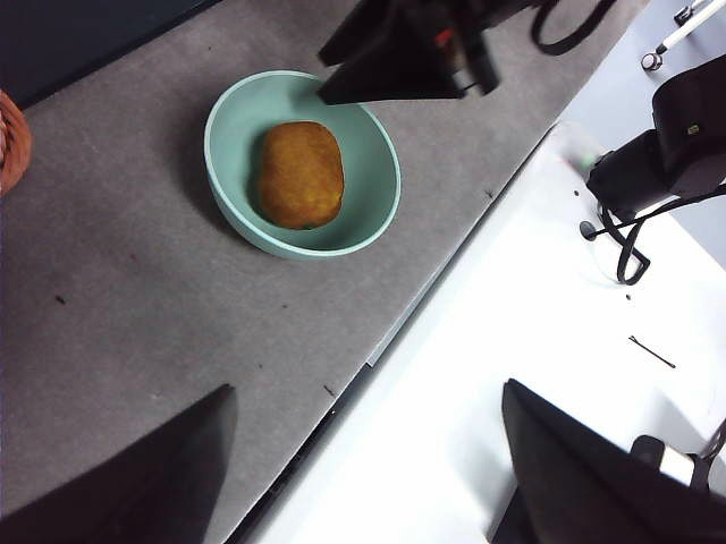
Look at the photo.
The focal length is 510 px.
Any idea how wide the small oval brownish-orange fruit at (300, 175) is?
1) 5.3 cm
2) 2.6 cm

1) 5.3 cm

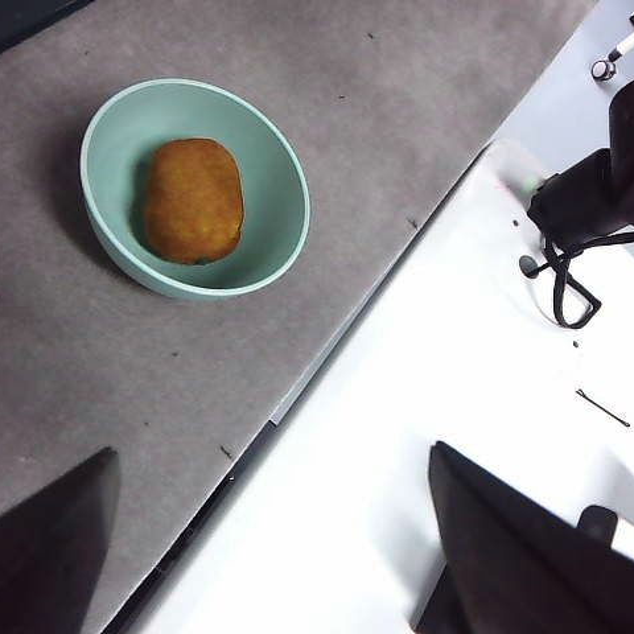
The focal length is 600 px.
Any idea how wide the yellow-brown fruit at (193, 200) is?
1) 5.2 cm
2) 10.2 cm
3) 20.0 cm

1) 5.2 cm

